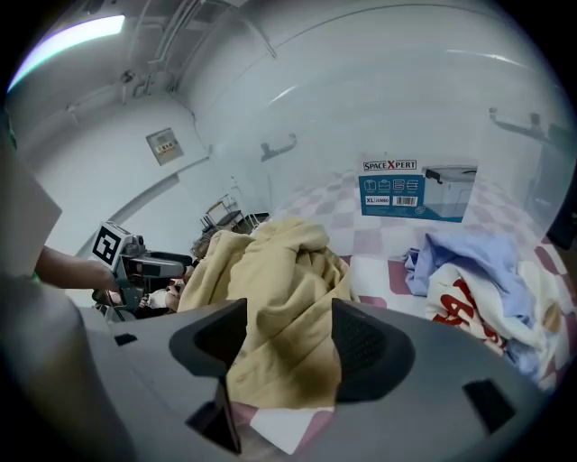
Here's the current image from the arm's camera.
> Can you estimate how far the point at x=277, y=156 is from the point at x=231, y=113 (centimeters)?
approx 92cm
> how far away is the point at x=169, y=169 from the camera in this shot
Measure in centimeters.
Roughly 156cm.
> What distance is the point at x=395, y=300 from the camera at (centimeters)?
Looks like 17cm.
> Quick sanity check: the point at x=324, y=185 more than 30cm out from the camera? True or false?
true
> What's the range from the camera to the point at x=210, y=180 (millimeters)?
Looks like 2129mm.
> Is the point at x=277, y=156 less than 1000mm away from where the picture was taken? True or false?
false
